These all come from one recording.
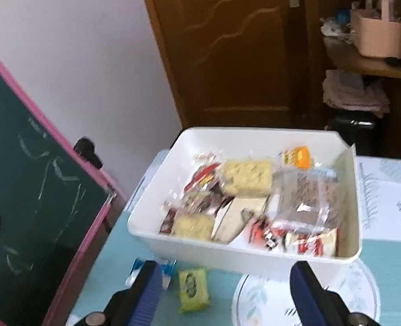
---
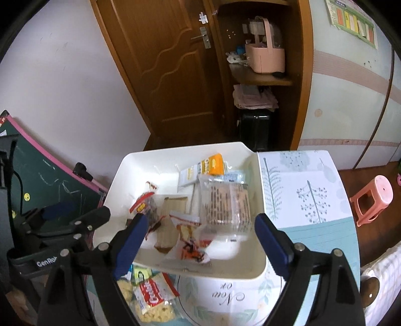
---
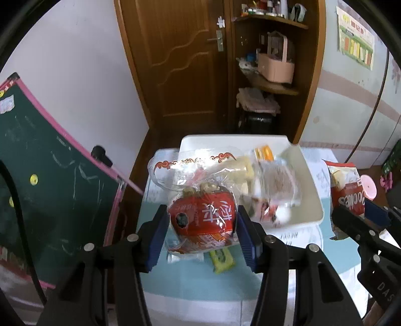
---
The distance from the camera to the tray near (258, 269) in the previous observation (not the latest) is 174 mm.
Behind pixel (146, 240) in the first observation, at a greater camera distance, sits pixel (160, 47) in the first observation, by 1135 mm.
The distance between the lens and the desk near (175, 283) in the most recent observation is 255 mm.
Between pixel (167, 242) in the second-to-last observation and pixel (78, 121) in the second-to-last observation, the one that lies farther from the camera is pixel (78, 121) in the second-to-last observation.
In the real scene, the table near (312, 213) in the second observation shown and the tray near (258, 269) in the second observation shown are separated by 178 mm, point to point.
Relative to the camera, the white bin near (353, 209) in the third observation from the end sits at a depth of 307 mm.
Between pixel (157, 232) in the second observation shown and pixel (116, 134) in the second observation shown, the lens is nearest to pixel (157, 232) in the second observation shown.
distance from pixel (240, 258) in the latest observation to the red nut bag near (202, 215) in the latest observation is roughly 256 mm
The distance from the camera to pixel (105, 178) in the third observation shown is 517 mm.
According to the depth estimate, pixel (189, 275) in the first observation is 361 mm from the camera.
